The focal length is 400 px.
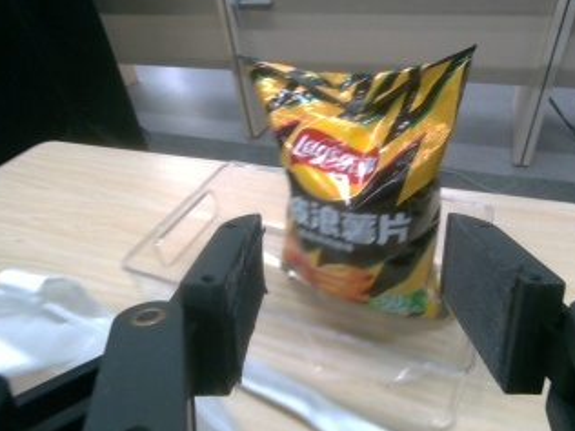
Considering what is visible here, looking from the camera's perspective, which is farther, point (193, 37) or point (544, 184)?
point (193, 37)

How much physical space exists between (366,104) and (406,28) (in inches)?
50.39

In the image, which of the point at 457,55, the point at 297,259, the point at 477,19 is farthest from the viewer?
the point at 477,19

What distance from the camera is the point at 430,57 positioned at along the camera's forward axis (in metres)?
1.380

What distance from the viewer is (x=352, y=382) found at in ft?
0.953

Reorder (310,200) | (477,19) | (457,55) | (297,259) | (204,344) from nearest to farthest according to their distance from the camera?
(204,344) → (457,55) → (310,200) → (297,259) → (477,19)

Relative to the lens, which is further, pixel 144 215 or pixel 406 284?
pixel 144 215

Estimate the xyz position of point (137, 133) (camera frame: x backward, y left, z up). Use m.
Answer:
(-1.470, 0.537, 0.295)

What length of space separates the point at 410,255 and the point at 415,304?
0.052 metres

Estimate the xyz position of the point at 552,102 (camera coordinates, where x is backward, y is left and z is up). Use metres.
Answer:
(-1.742, -1.230, 0.525)

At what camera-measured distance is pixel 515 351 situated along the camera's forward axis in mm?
71

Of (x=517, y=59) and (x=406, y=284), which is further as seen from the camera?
(x=517, y=59)

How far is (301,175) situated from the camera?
0.823ft

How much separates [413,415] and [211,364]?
243 mm

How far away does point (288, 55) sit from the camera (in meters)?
1.588

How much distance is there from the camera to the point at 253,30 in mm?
1571

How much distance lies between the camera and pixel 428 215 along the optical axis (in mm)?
245

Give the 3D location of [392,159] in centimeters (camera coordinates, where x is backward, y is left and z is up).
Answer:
(-23.1, -6.2, 3.3)

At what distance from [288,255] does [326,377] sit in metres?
0.099

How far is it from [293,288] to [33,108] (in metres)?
1.409

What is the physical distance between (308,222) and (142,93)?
8.291 feet

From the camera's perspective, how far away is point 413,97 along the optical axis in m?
0.234

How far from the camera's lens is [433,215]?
252mm
